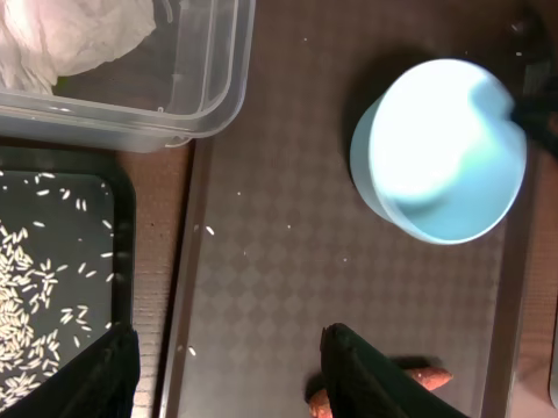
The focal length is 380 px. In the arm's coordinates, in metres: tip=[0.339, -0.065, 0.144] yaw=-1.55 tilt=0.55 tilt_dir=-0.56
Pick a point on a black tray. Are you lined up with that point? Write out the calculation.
Black tray: at (123, 232)
Spot straight below the gripper: (150, 260)
Error right in the image ≈ -0.017 m
Error up in the image ≈ 0.018 m
Image right, in the arm's axes = (cos(yaw), sin(yaw)) = (cos(-1.55), sin(-1.55)) = (0.021, -1.000)
Image up, in the arm's axes = (-sin(yaw), cos(yaw)) = (1.000, 0.021)
Move = error right × image right + error up × image up = -0.017 × (0.021, -1.000) + 0.018 × (1.000, 0.021) = (0.018, 0.017) m
Target = tip + move = (0.339, -0.065) + (0.018, 0.017) = (0.357, -0.048) m
Length of the move = √(0.018² + 0.017²) = 0.025 m
Lined up (within 0.02 m)? 0.025 ≥ 0.02, so no
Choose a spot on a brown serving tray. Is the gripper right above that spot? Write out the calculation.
Brown serving tray: at (320, 256)
Spot straight below the gripper: (150, 260)
Error right in the image ≈ 0.121 m
Error up in the image ≈ 0.000 m
Image right, in the arm's axes = (cos(yaw), sin(yaw)) = (cos(-1.55), sin(-1.55)) = (0.021, -1.000)
Image up, in the arm's axes = (-sin(yaw), cos(yaw)) = (1.000, 0.021)
Move = error right × image right + error up × image up = 0.121 × (0.021, -1.000) + 0.000 × (1.000, 0.021) = (0.003, -0.121) m
Target = tip + move = (0.339, -0.065) + (0.003, -0.121) = (0.342, -0.186) m
Length of the move = √(0.003² + (-0.121)²) = 0.121 m
Lined up (within 0.02 m)? 0.121 ≥ 0.02, so no
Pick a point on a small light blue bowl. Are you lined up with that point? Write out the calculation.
Small light blue bowl: at (440, 151)
Spot straight below the gripper: (150, 260)
Error right in the image ≈ 0.208 m
Error up in the image ≈ 0.078 m
Image right, in the arm's axes = (cos(yaw), sin(yaw)) = (cos(-1.55), sin(-1.55)) = (0.021, -1.000)
Image up, in the arm's axes = (-sin(yaw), cos(yaw)) = (1.000, 0.021)
Move = error right × image right + error up × image up = 0.208 × (0.021, -1.000) + 0.078 × (1.000, 0.021) = (0.082, -0.206) m
Target = tip + move = (0.339, -0.065) + (0.082, -0.206) = (0.421, -0.271) m
Length of the move = √(0.082² + (-0.206)²) = 0.222 m
Lined up (within 0.02 m)? 0.222 ≥ 0.02, so no
